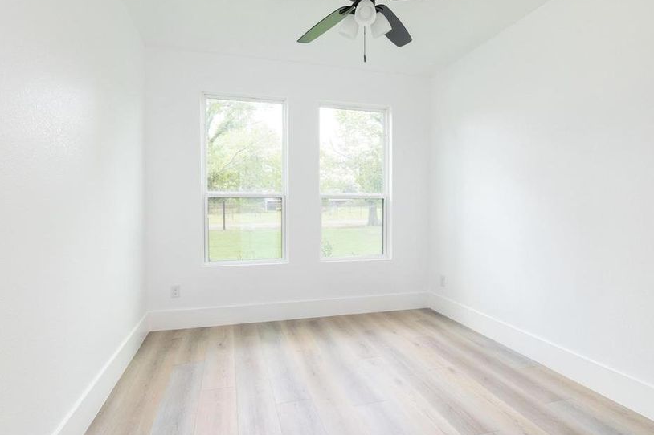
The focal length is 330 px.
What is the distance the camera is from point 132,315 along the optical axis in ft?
8.59

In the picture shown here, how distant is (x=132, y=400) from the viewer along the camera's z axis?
2.01 m

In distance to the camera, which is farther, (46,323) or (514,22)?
(514,22)

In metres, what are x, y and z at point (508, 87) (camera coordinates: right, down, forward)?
(1.54, -1.10, 2.83)

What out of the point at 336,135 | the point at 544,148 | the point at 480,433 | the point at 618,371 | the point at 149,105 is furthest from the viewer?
the point at 336,135

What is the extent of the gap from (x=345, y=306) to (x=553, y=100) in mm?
2617

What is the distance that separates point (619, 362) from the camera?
2.06 metres

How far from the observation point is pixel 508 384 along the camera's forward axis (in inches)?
88.1

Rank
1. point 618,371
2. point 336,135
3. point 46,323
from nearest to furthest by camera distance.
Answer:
point 46,323 → point 618,371 → point 336,135

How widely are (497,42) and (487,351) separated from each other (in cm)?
264

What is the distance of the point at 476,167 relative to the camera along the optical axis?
10.5 ft

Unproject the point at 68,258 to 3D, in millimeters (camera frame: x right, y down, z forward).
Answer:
(-1261, 197, 1597)

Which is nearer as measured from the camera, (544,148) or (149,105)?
(544,148)

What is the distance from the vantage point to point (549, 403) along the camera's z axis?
2024 mm

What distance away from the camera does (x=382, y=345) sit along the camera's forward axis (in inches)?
112

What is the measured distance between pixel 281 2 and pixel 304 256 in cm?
228

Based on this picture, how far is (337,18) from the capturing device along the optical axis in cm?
208

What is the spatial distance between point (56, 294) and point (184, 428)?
95cm

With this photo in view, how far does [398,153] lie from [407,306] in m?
1.77

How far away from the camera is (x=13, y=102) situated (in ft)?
3.90

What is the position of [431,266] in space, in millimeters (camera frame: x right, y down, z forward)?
(1217, 578, 3908)

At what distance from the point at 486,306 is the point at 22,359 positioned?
3223 mm

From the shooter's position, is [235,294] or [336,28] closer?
[336,28]
